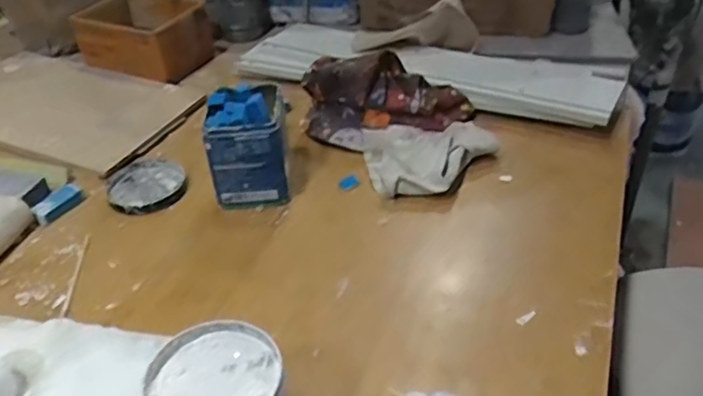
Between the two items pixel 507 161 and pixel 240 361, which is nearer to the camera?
pixel 240 361

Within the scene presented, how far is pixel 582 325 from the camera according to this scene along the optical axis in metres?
0.602

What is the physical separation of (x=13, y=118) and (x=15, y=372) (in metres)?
0.457

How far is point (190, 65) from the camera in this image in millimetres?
1055

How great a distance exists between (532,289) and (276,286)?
259mm

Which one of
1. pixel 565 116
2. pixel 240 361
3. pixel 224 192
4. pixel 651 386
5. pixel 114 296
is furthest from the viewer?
pixel 651 386

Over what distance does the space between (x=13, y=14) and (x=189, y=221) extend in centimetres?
60.4

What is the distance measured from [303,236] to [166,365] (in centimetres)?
27.0

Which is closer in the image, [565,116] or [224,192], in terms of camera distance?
[224,192]

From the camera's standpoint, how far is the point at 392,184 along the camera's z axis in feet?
2.486

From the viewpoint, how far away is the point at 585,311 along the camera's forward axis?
0.613 meters

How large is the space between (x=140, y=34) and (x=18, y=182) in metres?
0.287

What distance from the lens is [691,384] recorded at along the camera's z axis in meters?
0.925

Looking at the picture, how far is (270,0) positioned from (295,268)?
0.651m

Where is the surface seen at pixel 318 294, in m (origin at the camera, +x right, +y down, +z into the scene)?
(-0.033, 0.097, 0.642)

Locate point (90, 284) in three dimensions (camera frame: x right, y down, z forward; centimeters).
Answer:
(-27.7, 9.2, 67.7)

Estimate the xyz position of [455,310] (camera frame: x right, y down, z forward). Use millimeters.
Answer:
(101, 110, 620)

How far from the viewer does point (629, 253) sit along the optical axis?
1758 millimetres

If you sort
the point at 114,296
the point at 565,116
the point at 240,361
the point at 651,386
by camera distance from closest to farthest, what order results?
the point at 240,361, the point at 114,296, the point at 565,116, the point at 651,386

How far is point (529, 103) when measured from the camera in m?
0.865

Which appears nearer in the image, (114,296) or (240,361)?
(240,361)

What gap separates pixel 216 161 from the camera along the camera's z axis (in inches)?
28.55

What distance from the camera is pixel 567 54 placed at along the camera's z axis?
1107 mm
